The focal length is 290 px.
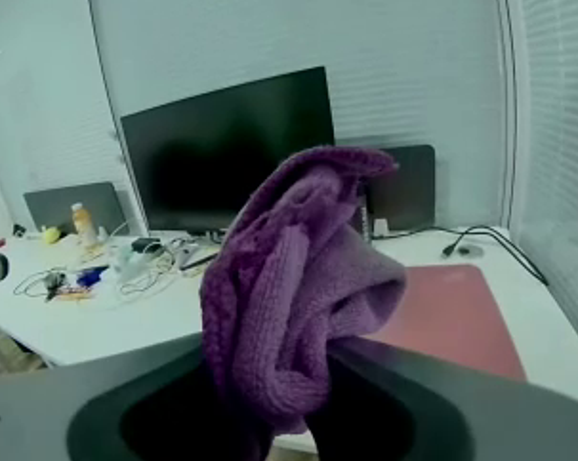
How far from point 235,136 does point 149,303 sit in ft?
1.55

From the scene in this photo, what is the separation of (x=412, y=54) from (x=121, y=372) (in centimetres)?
81.7

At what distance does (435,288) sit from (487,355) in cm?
19.0

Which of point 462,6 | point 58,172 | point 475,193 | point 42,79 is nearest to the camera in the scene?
point 462,6

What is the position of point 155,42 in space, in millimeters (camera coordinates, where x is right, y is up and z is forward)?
(-429, 592, 746)

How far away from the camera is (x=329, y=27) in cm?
63.4

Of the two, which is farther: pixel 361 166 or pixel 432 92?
pixel 432 92

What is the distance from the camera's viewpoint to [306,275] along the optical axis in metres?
0.10

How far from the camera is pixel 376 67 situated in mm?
656

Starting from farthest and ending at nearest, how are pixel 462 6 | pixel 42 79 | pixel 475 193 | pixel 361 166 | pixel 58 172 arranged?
pixel 58 172, pixel 42 79, pixel 475 193, pixel 462 6, pixel 361 166

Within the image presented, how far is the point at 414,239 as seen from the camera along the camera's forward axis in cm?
76.6

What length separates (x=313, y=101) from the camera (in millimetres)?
554

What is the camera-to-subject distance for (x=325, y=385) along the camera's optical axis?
0.303ft

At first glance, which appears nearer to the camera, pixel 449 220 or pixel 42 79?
pixel 449 220

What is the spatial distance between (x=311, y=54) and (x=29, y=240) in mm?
1662

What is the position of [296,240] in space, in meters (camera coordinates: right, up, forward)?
(0.002, -0.003, 0.093)

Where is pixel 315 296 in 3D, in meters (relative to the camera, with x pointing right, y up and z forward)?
(0.009, -0.023, 0.099)

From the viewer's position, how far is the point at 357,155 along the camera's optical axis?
9.9 cm

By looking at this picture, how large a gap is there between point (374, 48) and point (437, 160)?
0.34 metres

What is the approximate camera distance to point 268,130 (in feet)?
2.00

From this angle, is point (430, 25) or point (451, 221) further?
point (451, 221)

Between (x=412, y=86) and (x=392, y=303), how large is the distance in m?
0.73

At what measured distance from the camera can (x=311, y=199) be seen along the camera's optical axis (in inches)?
3.77
